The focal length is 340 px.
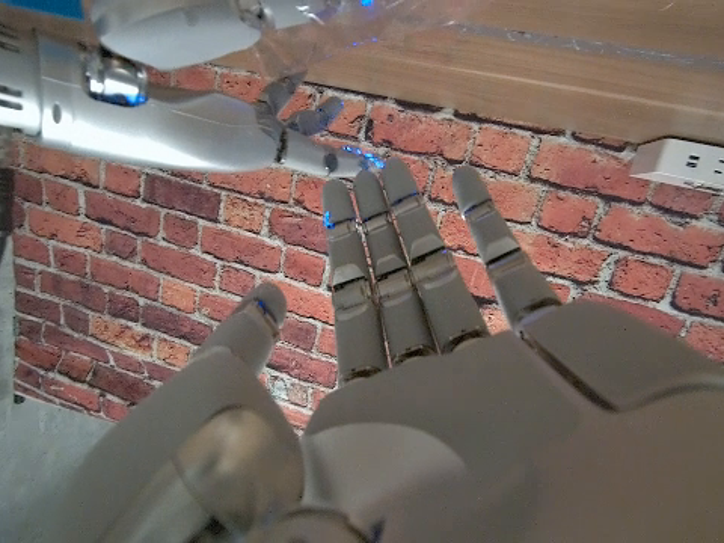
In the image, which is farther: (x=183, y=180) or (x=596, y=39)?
(x=183, y=180)

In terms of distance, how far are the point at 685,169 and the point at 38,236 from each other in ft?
4.20

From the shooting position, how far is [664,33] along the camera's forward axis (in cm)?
24.7

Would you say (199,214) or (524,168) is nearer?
(524,168)

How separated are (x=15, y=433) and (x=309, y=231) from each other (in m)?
1.18

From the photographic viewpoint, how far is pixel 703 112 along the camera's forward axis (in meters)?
0.36

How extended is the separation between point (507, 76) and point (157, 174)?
69.2 centimetres

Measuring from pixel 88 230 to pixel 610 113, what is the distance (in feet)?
3.36

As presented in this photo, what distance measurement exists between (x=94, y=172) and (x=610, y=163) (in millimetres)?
1018

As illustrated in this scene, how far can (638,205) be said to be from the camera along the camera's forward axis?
543mm

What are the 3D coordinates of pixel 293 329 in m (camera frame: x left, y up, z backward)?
(0.147, -0.116, -0.724)

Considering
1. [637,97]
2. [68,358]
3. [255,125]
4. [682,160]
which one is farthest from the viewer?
[68,358]

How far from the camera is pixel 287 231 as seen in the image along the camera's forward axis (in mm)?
682

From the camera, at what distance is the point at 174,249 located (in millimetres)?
754

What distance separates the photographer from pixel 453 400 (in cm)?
6.3

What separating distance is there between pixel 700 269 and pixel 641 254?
9.3 centimetres

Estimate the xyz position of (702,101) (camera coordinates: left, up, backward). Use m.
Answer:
(-0.347, 0.158, -0.336)

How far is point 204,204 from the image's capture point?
28.09 inches

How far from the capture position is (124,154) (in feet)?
0.57

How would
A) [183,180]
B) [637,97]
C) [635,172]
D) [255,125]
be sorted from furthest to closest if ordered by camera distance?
[183,180]
[635,172]
[637,97]
[255,125]

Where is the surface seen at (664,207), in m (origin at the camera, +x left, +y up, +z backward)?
(-0.496, 0.096, -0.537)

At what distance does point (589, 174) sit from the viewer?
0.55 metres

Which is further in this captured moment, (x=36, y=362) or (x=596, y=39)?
(x=36, y=362)
